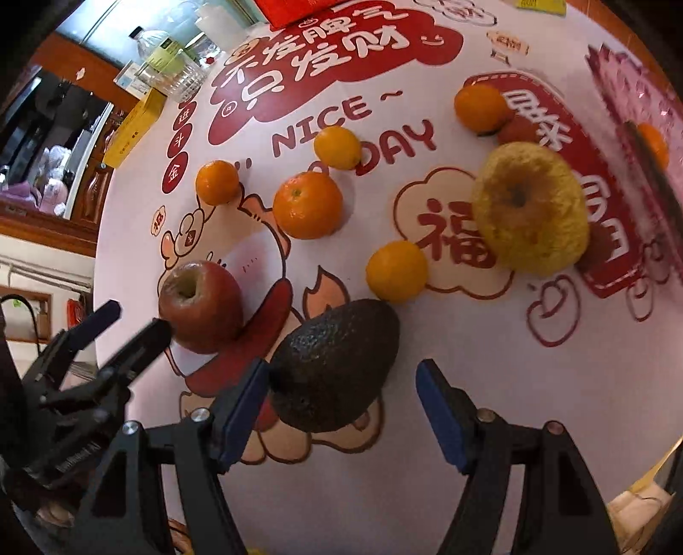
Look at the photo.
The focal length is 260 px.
[INFO] the avocado at <333, 365> - width: 2.9 inches.
[INFO] estimated depth of the avocado at <333, 365>: 4.5 inches.
